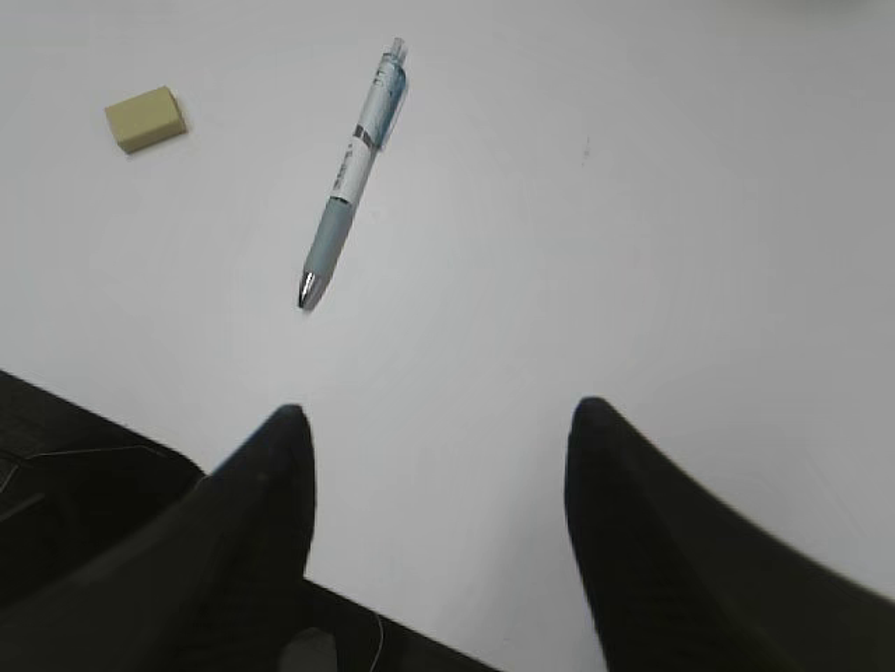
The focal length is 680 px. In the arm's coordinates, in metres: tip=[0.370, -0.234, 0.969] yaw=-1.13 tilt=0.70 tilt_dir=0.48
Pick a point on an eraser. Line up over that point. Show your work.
Eraser: at (144, 118)
Spot straight below the gripper: (449, 482)
Offset right in the picture ≈ -0.144 m
Offset up in the picture ≈ 0.171 m
Picture right, in the arm's axes = (cos(yaw), sin(yaw)) = (cos(-1.13), sin(-1.13)) = (0.427, -0.904)
Picture up, in the arm's axes = (-sin(yaw), cos(yaw)) = (0.904, 0.427)
Move = offset right × picture right + offset up × picture up = -0.144 × (0.427, -0.904) + 0.171 × (0.904, 0.427) = (0.093, 0.203) m
Target = tip + move = (0.370, -0.234) + (0.093, 0.203) = (0.463, -0.031) m
Distance to move = √(0.093² + 0.203²) = 0.223 m
Already lined up (within 0.02 m)? 0.223 ≥ 0.02, so no
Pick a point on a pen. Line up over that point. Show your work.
Pen: at (347, 189)
Spot straight below the gripper: (449, 482)
Offset right in the picture ≈ -0.046 m
Offset up in the picture ≈ 0.134 m
Picture right, in the arm's axes = (cos(yaw), sin(yaw)) = (cos(-1.13), sin(-1.13)) = (0.427, -0.904)
Picture up, in the arm's axes = (-sin(yaw), cos(yaw)) = (0.904, 0.427)
Move = offset right × picture right + offset up × picture up = -0.046 × (0.427, -0.904) + 0.134 × (0.904, 0.427) = (0.101, 0.099) m
Target = tip + move = (0.370, -0.234) + (0.101, 0.099) = (0.471, -0.135) m
Distance to move = √(0.101² + 0.099²) = 0.141 m
Already lined up (within 0.02 m)? 0.141 ≥ 0.02, so no
